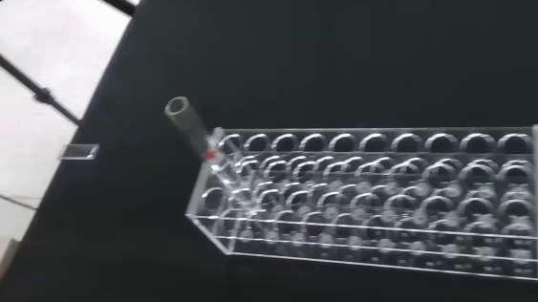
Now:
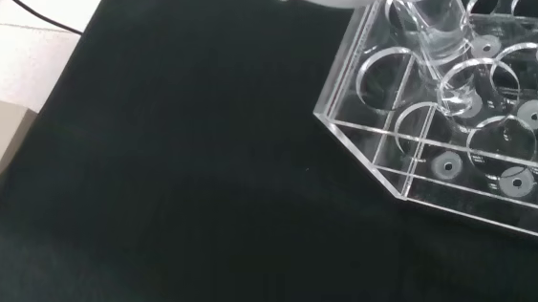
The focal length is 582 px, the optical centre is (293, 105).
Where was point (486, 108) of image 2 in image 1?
[262, 209]
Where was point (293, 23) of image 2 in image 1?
[175, 176]
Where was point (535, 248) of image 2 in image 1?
[280, 263]
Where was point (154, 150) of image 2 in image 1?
[101, 250]
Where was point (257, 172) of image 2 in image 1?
[160, 252]
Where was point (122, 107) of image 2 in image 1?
[78, 230]
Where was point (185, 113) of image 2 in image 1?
[118, 228]
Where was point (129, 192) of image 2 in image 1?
[88, 274]
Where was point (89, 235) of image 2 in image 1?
[65, 301]
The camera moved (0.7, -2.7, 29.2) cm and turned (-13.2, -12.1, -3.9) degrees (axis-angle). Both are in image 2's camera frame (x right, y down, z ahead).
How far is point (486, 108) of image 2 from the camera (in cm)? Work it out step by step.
Match in image 1: (262, 209)
Lens distortion: small
With the camera's turn undone = (262, 209) rotated by (13.2, 12.1, 3.9) degrees = (383, 76)
Shift in x = 383 − 486 = -103 px
Pixels from centre = 383 − 293 = 90 px
Depth = (focal length × move right − pixels from centre × move ahead) / shift = (582 × 0.7 − 90 × 29.2) / (-103) = (407.4 − 2628) / (-103) = -2220.6 / (-103) = 21.6 cm
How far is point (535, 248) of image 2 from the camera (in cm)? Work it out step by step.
Match in image 1: (280, 263)
Lens distortion: small
With the camera's turn undone = (280, 263) rotated by (13.2, 12.1, 3.9) degrees = (397, 129)
Shift in x = 397 − 535 = -138 px
Pixels from centre = 397 − 293 = 104 px
Depth = (focal length × move right − pixels from centre × move ahead) / shift = (582 × 0.7 − 104 × 29.2) / (-138) = (407.4 − 3036.8) / (-138) = -2629.4 / (-138) = 19.1 cm
